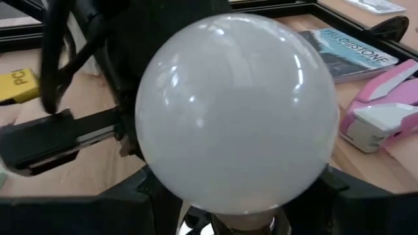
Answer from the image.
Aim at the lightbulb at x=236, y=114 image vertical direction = Up
